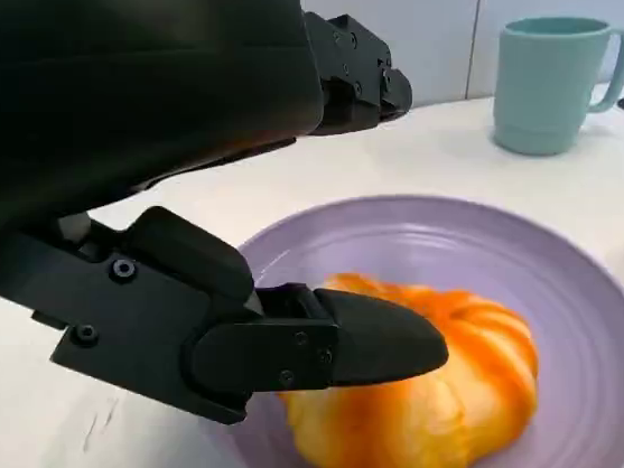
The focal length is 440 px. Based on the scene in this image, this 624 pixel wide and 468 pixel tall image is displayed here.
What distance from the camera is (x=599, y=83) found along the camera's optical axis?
16.61 inches

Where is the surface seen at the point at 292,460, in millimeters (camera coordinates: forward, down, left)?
(161, 84, 7)

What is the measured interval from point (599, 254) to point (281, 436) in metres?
0.20

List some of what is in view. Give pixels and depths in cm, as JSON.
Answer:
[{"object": "bread", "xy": [425, 411], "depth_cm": 13.8}]

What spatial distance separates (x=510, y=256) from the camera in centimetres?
23.2

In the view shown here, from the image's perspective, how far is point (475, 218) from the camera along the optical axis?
246 millimetres

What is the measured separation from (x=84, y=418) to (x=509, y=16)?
1.443ft

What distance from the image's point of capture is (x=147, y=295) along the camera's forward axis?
0.09m

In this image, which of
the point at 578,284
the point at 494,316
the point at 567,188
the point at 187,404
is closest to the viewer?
the point at 187,404

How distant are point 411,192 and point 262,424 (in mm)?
196

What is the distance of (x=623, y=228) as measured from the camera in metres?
0.26

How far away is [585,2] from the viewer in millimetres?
391

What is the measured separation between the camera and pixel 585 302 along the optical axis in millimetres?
200

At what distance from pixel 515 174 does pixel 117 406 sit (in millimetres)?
290

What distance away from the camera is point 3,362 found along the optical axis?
224 mm

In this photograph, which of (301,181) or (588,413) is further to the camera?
(301,181)

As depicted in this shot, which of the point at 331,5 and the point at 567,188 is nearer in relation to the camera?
the point at 567,188

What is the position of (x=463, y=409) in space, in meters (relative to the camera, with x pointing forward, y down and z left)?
(0.140, 0.057, -0.049)
